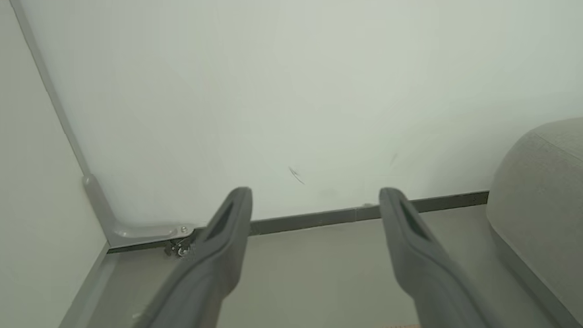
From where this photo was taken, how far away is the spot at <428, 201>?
about 35.3 inches

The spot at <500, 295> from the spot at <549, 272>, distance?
about 6.2 inches

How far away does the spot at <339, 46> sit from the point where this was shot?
about 27.1 inches

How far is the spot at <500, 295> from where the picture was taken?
about 25.5 inches

